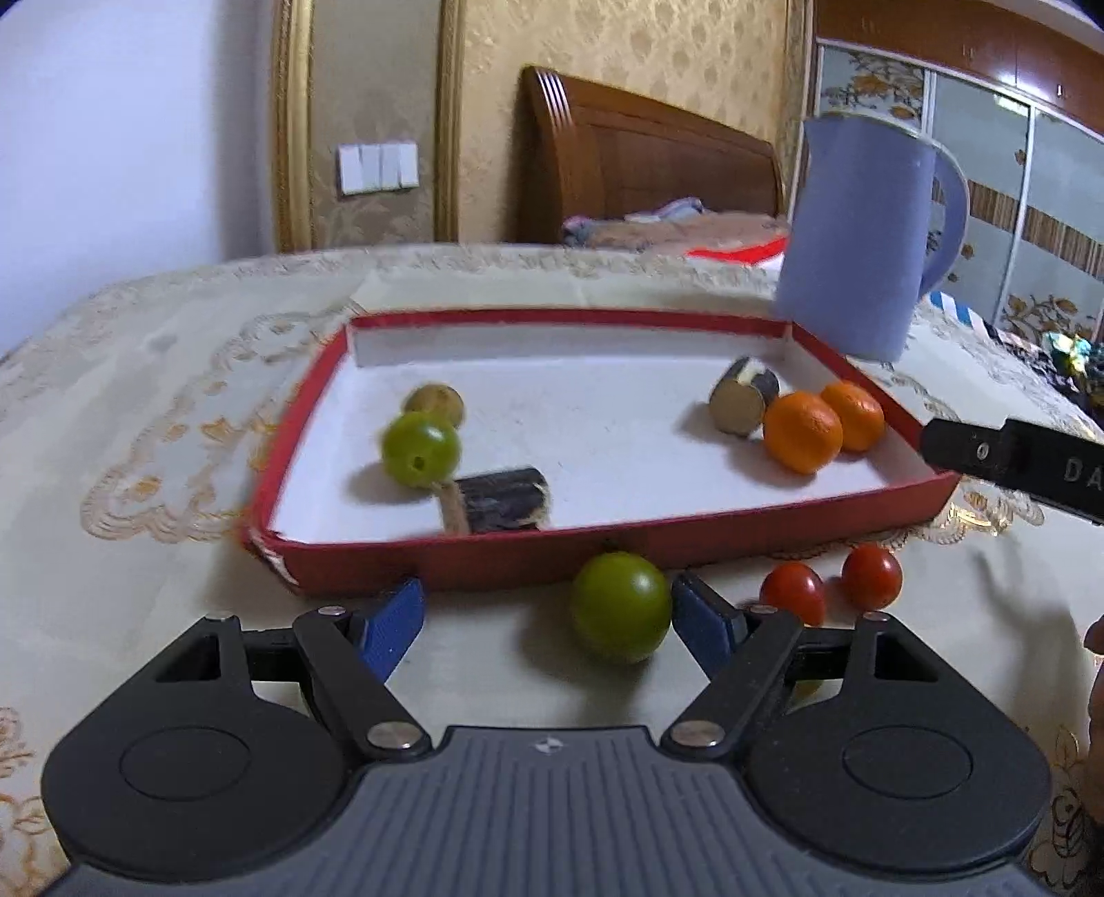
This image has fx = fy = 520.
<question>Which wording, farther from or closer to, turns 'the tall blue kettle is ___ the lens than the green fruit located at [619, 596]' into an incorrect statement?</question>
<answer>closer to</answer>
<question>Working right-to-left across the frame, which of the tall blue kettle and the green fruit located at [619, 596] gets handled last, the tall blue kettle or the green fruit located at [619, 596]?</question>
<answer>the green fruit</answer>
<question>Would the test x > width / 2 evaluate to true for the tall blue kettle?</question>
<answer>yes</answer>
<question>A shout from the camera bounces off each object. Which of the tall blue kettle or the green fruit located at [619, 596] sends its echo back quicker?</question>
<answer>the green fruit</answer>
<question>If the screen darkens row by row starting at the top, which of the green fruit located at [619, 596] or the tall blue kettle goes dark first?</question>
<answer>the tall blue kettle</answer>
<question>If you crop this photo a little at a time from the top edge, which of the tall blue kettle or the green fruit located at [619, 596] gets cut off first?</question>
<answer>the tall blue kettle</answer>
